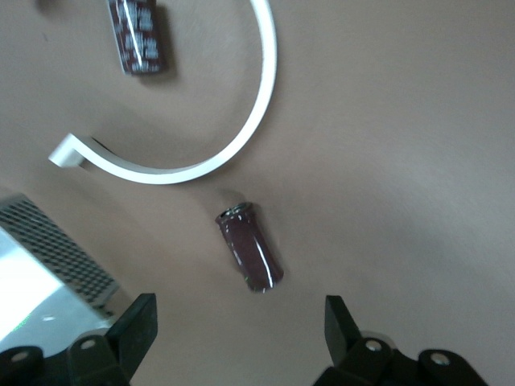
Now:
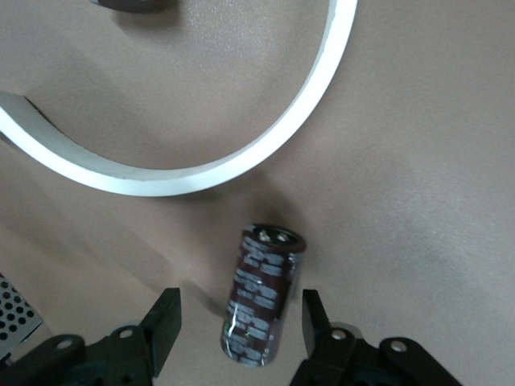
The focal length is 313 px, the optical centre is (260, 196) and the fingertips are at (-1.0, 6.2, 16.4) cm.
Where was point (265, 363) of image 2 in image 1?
[273, 284]
